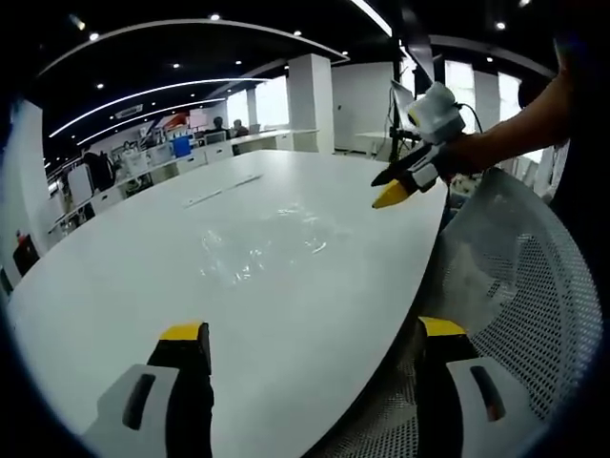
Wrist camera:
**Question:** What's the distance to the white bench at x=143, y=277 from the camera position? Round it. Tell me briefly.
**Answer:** The camera is 26 cm from the white bench at x=143, y=277.

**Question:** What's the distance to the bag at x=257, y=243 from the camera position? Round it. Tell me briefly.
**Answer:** The camera is 33 cm from the bag at x=257, y=243.

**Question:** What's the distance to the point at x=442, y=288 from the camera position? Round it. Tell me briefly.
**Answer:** The camera is 23 cm from the point at x=442, y=288.

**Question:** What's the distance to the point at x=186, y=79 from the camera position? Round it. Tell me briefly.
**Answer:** The camera is 374 cm from the point at x=186, y=79.

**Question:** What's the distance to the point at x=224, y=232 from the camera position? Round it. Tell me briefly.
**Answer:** The camera is 37 cm from the point at x=224, y=232.

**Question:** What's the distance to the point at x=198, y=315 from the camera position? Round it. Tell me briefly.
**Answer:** The camera is 20 cm from the point at x=198, y=315.

